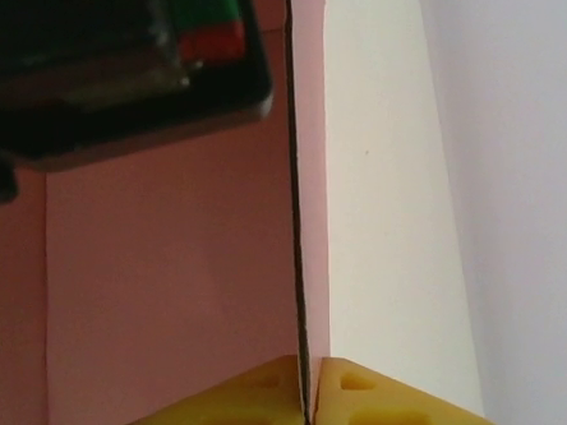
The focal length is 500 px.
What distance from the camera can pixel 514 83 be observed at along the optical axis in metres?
0.475

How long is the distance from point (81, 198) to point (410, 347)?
0.291 m

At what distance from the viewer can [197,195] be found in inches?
5.79

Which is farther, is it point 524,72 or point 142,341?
point 524,72

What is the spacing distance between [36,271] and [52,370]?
33 millimetres

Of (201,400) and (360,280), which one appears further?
(360,280)

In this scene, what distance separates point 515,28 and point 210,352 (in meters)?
0.450

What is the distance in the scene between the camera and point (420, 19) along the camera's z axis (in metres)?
0.444

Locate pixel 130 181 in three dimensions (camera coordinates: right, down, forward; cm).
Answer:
(-4.6, -0.9, 15.3)

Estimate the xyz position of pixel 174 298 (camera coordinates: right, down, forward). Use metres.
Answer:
(-0.033, 0.025, 0.151)

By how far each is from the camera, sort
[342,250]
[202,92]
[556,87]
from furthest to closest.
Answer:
[556,87] → [342,250] → [202,92]

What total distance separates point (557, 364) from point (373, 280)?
0.334 meters

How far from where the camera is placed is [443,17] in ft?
1.599

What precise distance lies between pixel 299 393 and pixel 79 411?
0.371 ft

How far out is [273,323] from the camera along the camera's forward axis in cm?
14.2

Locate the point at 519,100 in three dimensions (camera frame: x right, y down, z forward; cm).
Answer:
(23.2, -11.1, 47.7)

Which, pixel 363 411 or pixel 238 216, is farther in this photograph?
pixel 238 216

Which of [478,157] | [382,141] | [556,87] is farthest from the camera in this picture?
[478,157]

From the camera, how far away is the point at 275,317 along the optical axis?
142 millimetres

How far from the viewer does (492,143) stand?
0.504 metres

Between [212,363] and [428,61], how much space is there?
38.9 cm

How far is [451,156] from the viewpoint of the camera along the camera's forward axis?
1.712 feet

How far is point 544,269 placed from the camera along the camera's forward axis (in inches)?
20.17
